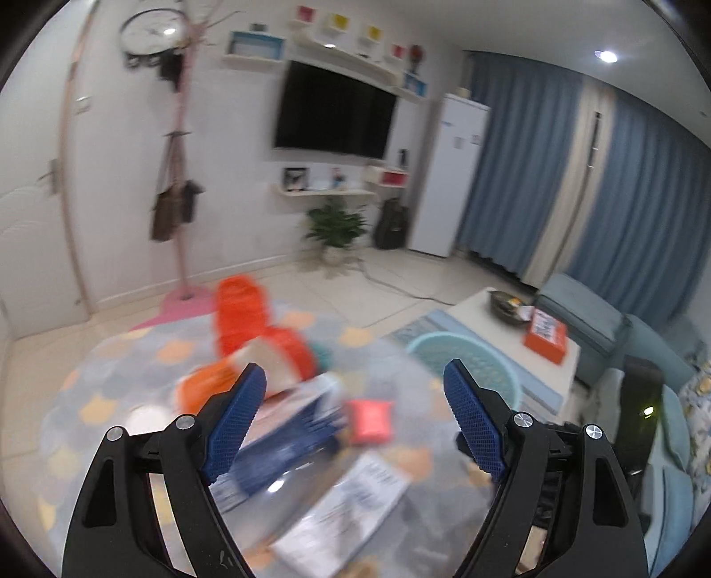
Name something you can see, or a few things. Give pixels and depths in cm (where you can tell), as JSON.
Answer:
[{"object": "teal sofa", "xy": [667, 400]}, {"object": "orange bag", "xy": [249, 318], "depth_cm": 29.2}, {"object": "pink packet", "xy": [371, 416], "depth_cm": 27.7}, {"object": "light blue perforated basket", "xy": [485, 364], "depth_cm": 58.5}, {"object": "pink coat stand", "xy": [181, 259], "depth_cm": 134.1}]

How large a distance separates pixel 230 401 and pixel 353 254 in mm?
2447

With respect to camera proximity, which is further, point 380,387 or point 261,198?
point 261,198

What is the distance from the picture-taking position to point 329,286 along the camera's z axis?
1973 mm

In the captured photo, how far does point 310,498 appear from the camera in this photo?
203 millimetres

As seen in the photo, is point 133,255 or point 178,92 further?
point 133,255

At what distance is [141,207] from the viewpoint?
3.821ft

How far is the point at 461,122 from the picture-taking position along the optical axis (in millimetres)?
2112

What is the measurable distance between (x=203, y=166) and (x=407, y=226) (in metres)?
2.100

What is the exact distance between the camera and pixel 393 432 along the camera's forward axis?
285 mm

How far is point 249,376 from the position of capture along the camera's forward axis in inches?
3.95

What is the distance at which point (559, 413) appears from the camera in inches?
28.60

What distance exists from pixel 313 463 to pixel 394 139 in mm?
2620

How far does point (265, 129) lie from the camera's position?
1467 mm

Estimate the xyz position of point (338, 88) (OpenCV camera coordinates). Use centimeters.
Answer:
(-12.6, -146.5, 155.1)

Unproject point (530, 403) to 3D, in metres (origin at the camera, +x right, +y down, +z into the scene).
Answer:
(0.612, 0.384, 0.768)

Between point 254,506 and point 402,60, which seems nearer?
point 254,506

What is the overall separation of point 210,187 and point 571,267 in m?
3.166
